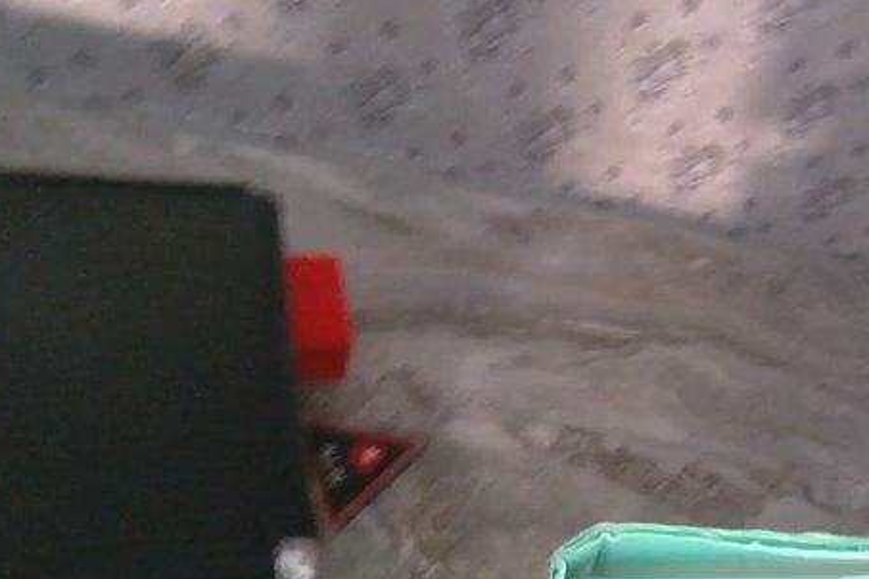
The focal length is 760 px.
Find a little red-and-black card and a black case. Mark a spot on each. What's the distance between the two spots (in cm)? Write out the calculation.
Little red-and-black card: pixel (353, 463), depth ≈ 34.3 cm
Black case: pixel (112, 463), depth ≈ 25.0 cm
Offset across the image ≈ 5.9 cm
Depth offset = 34.3 − 25.0 = 9.3 cm
Total distance = √(offset across the image² + depth offset²) = √(5.9² + 9.3²) = 11.0 cm
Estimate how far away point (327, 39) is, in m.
0.46
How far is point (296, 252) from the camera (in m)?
0.42
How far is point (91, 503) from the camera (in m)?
0.24
